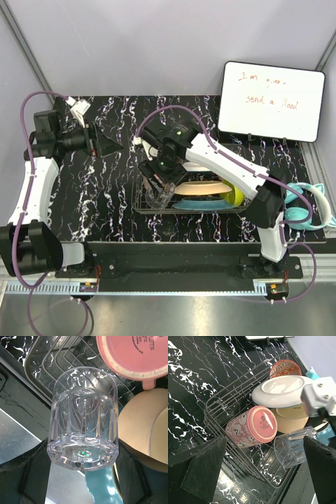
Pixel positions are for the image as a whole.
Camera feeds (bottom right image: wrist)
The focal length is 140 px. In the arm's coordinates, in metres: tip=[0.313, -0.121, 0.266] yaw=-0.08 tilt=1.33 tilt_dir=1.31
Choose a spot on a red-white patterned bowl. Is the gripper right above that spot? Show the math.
Red-white patterned bowl: at (285, 368)
Spot straight below the gripper: (207, 460)
Error right in the image: about 0.205 m
Error up in the image: about 0.348 m
Image right, in the arm's axes = (cos(yaw), sin(yaw)) = (cos(-0.08), sin(-0.08)) = (0.997, -0.080)
Image up, in the arm's axes = (-sin(yaw), cos(yaw)) = (0.080, 0.997)
Move = error right * image right + error up * image up = 0.205 * (0.997, -0.080) + 0.348 * (0.080, 0.997) = (0.232, 0.331) m
Goal = tip + move = (0.313, -0.121) + (0.232, 0.331) = (0.545, 0.210) m
Length of the move = sqrt(0.232^2 + 0.331^2) = 0.404 m
Lined up (within 0.02 m)? 0.404 >= 0.02, so no
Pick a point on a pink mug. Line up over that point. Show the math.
Pink mug: at (253, 425)
Spot straight below the gripper: (207, 460)
Error right in the image: about 0.047 m
Error up in the image: about 0.062 m
Image right, in the arm's axes = (cos(yaw), sin(yaw)) = (cos(-0.08), sin(-0.08)) = (0.997, -0.080)
Image up, in the arm's axes = (-sin(yaw), cos(yaw)) = (0.080, 0.997)
Move = error right * image right + error up * image up = 0.047 * (0.997, -0.080) + 0.062 * (0.080, 0.997) = (0.052, 0.058) m
Goal = tip + move = (0.313, -0.121) + (0.052, 0.058) = (0.365, -0.063) m
Length of the move = sqrt(0.052^2 + 0.058^2) = 0.078 m
Lined up before the move (within 0.02 m)? 0.078 >= 0.02, so no
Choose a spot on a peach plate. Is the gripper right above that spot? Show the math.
Peach plate: at (289, 423)
Spot straight below the gripper: (207, 460)
Error right in the image: about 0.172 m
Error up in the image: about 0.104 m
Image right, in the arm's axes = (cos(yaw), sin(yaw)) = (cos(-0.08), sin(-0.08)) = (0.997, -0.080)
Image up, in the arm's axes = (-sin(yaw), cos(yaw)) = (0.080, 0.997)
Move = error right * image right + error up * image up = 0.172 * (0.997, -0.080) + 0.104 * (0.080, 0.997) = (0.180, 0.090) m
Goal = tip + move = (0.313, -0.121) + (0.180, 0.090) = (0.493, -0.031) m
Length of the move = sqrt(0.180^2 + 0.090^2) = 0.201 m
Lined up (within 0.02 m)? 0.201 >= 0.02, so no
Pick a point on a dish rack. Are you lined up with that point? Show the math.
Dish rack: at (216, 401)
Spot straight below the gripper: (207, 460)
Error right in the image: about -0.006 m, after correcting for the viewing angle (in raw pixels, the point is right of the landing spot)
Error up in the image: about 0.165 m
Image right, in the arm's axes = (cos(yaw), sin(yaw)) = (cos(-0.08), sin(-0.08)) = (0.997, -0.080)
Image up, in the arm's axes = (-sin(yaw), cos(yaw)) = (0.080, 0.997)
Move = error right * image right + error up * image up = -0.006 * (0.997, -0.080) + 0.165 * (0.080, 0.997) = (0.007, 0.165) m
Goal = tip + move = (0.313, -0.121) + (0.007, 0.165) = (0.320, 0.044) m
Length of the move = sqrt(0.007^2 + 0.165^2) = 0.165 m
Lined up (within 0.02 m)? 0.165 >= 0.02, so no
